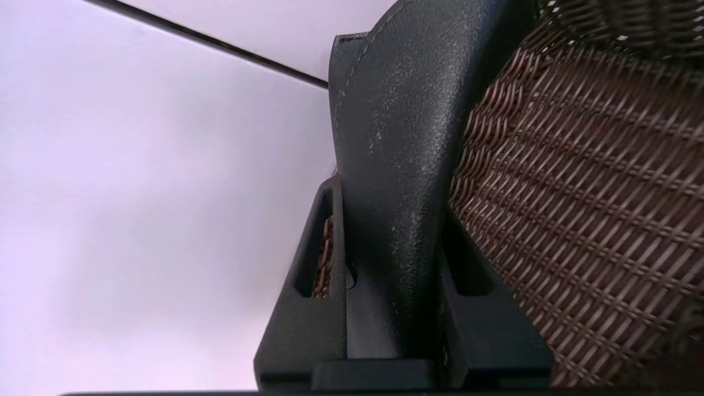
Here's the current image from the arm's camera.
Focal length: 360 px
What's the depth of the basket weave located at (577, 193) in this frame? 203 millimeters
Find the depth of the surface at (585, 97). 204 millimeters
Seen from the camera, which is farther off, the surface at (96, 149) or the surface at (251, 329)? the surface at (251, 329)
The surface at (522, 133) closer than 300 millimeters to the lens? Answer yes or no. yes
Find the distance between the surface at (58, 218) and the camera. 159 millimeters
